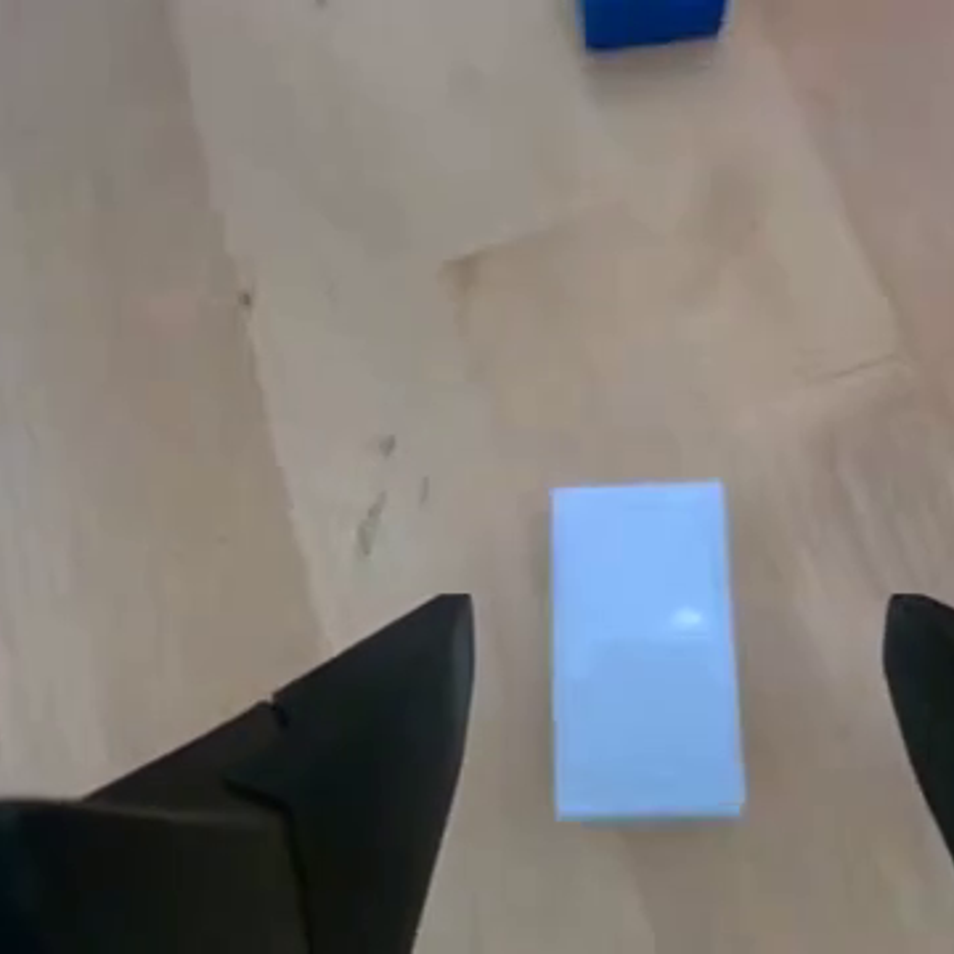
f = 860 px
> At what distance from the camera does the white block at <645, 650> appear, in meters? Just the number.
0.157
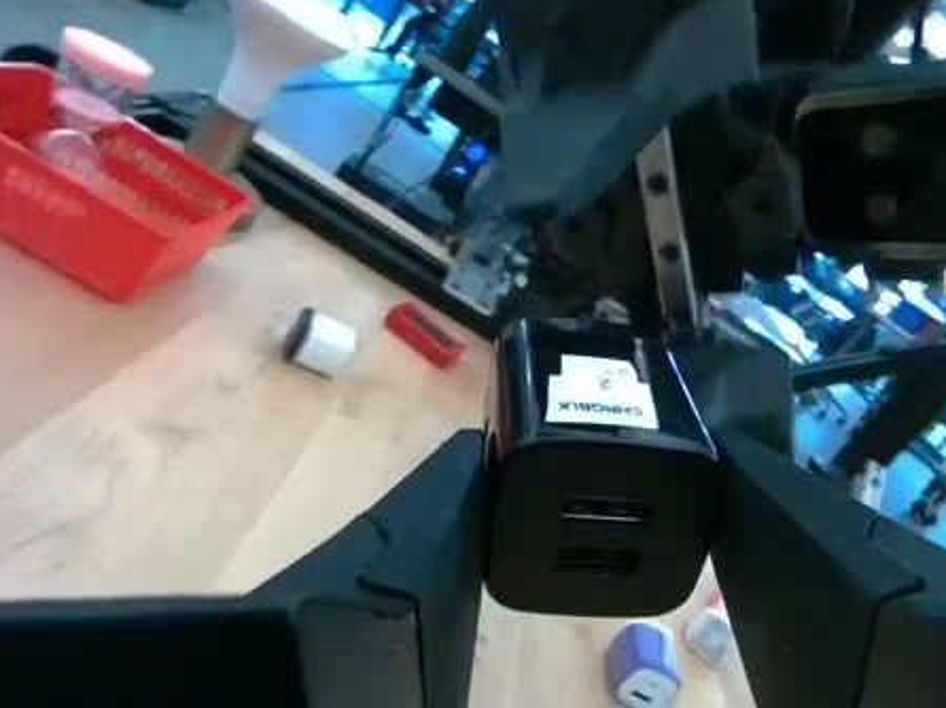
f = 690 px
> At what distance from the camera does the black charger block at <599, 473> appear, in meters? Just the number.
0.090
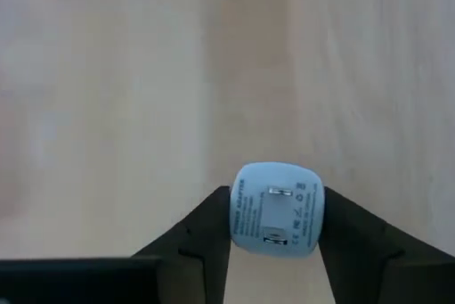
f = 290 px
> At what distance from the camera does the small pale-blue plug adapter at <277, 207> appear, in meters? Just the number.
0.088
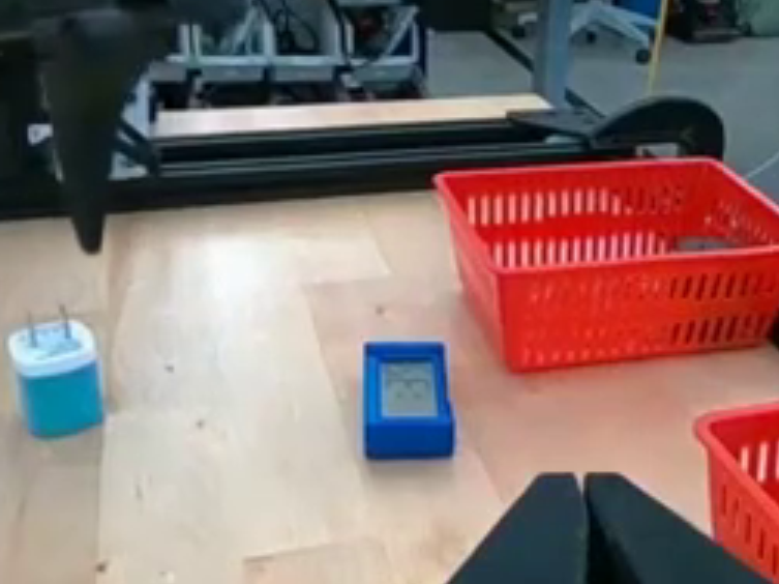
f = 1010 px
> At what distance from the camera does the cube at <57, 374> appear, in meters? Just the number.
0.383
